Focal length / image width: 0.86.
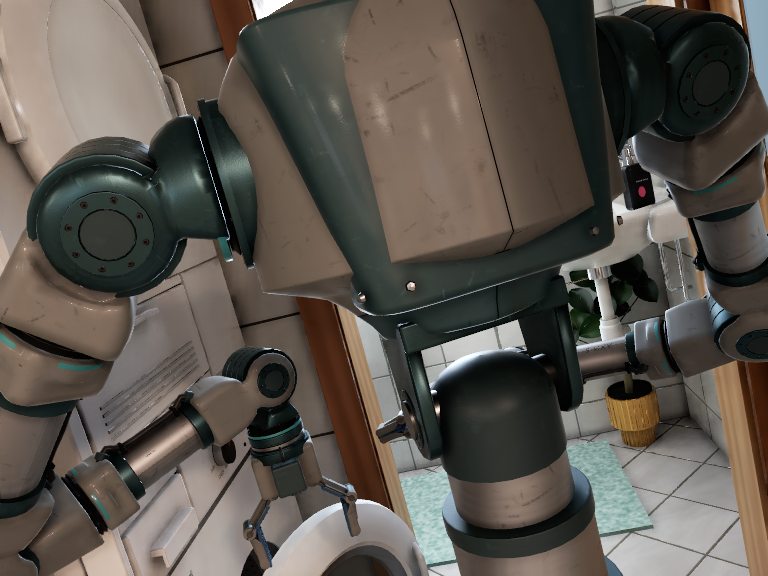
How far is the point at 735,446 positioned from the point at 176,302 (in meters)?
1.127

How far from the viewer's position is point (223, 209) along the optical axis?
45.6 cm

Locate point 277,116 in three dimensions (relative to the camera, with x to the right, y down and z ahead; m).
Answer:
(-0.065, -0.104, 0.405)

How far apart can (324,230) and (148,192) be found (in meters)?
0.123

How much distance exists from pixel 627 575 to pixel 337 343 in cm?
97.3

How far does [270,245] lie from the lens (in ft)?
1.479

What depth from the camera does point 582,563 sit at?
19.73 inches

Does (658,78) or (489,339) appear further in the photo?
(489,339)

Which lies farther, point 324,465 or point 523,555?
point 324,465

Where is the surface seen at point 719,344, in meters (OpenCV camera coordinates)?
(0.384, 0.065, 0.762)

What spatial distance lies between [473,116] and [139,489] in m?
0.493

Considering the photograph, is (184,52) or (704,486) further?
(704,486)

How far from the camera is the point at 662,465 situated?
6.796 feet

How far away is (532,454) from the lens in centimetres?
48.7

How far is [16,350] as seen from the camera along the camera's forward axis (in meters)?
0.458

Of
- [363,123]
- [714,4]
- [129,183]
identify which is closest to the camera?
[363,123]

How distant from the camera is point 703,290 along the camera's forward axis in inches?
52.14

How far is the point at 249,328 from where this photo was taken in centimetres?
131.1

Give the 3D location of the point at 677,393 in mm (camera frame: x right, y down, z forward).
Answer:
(1024, 368, 2326)

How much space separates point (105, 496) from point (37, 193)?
1.061 feet

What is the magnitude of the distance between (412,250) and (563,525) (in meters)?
0.245

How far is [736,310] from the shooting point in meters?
0.717

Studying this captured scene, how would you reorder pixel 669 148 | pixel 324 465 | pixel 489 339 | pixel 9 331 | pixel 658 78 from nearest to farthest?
pixel 9 331, pixel 658 78, pixel 669 148, pixel 324 465, pixel 489 339
